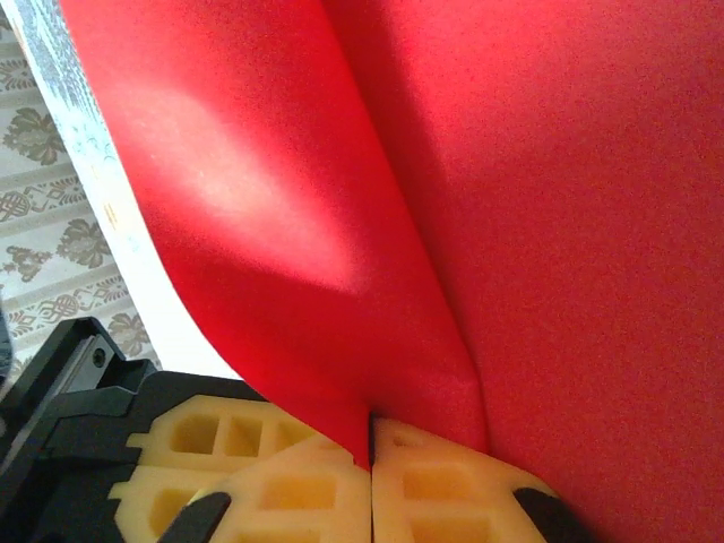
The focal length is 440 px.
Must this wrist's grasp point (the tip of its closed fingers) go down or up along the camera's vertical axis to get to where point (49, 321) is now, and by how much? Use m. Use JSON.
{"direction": "down", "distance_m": 0.032}

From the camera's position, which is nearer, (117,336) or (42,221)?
(42,221)

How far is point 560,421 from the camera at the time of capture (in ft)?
0.204

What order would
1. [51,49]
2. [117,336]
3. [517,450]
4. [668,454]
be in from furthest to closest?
[117,336], [51,49], [517,450], [668,454]

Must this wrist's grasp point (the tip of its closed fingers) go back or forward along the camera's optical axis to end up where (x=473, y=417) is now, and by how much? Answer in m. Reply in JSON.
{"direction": "back", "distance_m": 0.018}

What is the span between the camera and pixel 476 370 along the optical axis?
0.073 m

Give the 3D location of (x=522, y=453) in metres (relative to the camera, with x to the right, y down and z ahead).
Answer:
(0.026, 0.030, 0.072)

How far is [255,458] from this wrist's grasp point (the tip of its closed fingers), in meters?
0.030

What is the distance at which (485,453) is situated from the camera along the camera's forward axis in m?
0.077

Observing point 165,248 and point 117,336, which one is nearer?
point 165,248

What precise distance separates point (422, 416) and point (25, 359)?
675 mm

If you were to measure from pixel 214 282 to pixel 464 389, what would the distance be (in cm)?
4.5

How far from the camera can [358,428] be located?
3.17 inches

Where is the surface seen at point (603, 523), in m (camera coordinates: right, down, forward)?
(0.035, 0.037, 0.064)

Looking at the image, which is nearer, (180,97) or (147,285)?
(180,97)

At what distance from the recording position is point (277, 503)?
67 millimetres

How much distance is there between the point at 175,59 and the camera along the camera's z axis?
6.0 cm

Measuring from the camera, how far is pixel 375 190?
6.8 cm

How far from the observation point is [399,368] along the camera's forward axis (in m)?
0.076

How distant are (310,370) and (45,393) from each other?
0.085 m

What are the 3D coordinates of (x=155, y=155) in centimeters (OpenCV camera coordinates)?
(-3.2, -1.7, 6.6)

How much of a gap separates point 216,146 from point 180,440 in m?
0.073

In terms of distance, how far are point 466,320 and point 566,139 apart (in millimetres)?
33

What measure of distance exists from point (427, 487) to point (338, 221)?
0.147 ft

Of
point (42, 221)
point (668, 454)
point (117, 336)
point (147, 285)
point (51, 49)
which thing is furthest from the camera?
point (117, 336)

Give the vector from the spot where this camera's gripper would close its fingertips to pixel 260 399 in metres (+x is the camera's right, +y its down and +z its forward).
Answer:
(-0.028, -0.002, 0.021)

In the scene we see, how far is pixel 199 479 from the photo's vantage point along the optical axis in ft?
0.314
